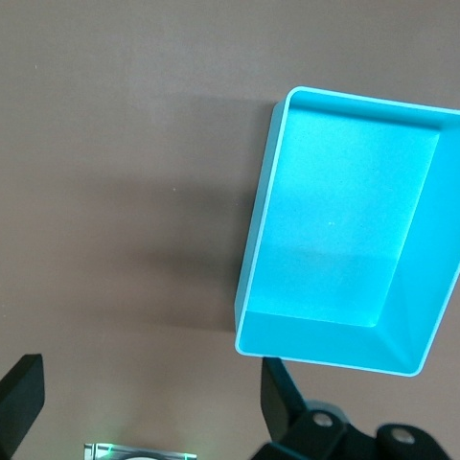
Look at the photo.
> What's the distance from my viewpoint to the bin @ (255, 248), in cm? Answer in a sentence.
It's roughly 43.3 cm from the lens.
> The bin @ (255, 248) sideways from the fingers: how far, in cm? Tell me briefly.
From here, 10.0 cm to the right.
